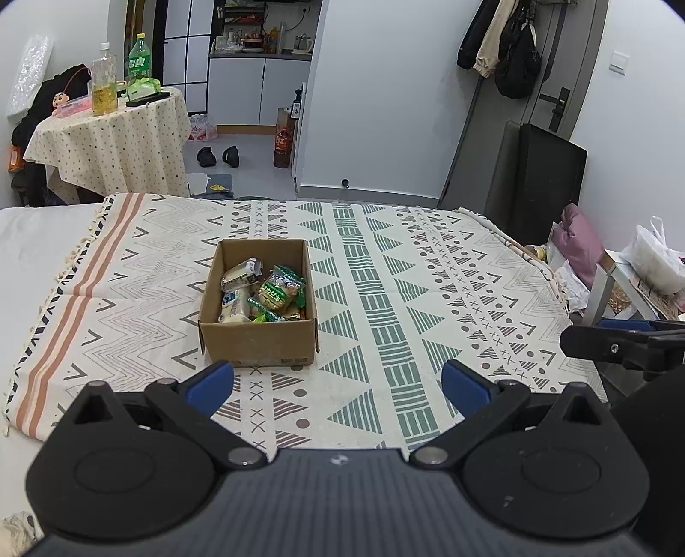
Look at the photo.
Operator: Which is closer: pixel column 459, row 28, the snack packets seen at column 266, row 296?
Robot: the snack packets seen at column 266, row 296
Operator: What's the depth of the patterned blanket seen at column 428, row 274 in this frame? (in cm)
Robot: 70.1 cm
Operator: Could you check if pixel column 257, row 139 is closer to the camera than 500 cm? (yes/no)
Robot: yes
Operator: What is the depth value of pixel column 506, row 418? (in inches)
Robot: 2.9 in
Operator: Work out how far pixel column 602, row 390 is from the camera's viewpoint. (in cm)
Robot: 47.2 cm
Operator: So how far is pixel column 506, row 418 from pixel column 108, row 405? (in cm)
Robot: 10.9 cm
